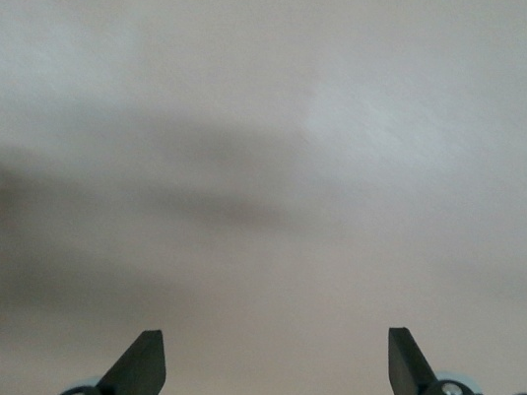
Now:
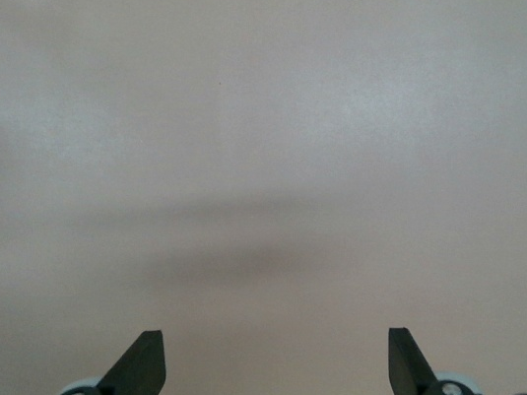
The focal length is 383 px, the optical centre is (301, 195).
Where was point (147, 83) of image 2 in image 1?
[199, 109]
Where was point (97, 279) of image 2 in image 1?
[62, 335]
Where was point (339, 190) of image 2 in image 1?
[405, 310]
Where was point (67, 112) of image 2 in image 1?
[78, 115]
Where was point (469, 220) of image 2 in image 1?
out of view
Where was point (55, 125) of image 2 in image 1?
[57, 127]
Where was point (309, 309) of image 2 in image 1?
out of view
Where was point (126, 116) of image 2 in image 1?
[158, 144]
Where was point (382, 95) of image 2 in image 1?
[498, 212]
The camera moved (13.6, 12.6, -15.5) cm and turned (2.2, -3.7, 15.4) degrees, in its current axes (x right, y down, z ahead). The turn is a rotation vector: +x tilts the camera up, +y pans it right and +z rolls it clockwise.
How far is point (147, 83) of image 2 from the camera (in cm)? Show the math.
Match in image 1: (199, 109)
Lens distortion: small
Without the rotation = (199, 109) rotated by (-2.2, 3.7, -15.4) degrees = (209, 152)
Disparity in y = 152 − 83 = 69 px
Pixels from centre = 152 − 195 = -43 px
Depth = (focal length × move down − pixels from centre × move ahead) / disparity = (383 × 12.6 − (-43) × (-15.5)) / 69 = (4825.8 − 666.5) / 69 = 4159.3 / 69 = 60.3 cm
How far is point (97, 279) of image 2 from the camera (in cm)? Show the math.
Match in image 1: (62, 335)
Lens distortion: small
Without the rotation = (62, 335) rotated by (-2.2, 3.7, -15.4) degrees = (137, 401)
Disparity in y = 401 − 279 = 122 px
Pixels from centre = 401 − 195 = 206 px
Depth = (focal length × move down − pixels from centre × move ahead) / disparity = (383 × 12.6 − 206 × (-15.5)) / 122 = (4825.8 − (-3193)) / 122 = 8018.8 / 122 = 65.7 cm
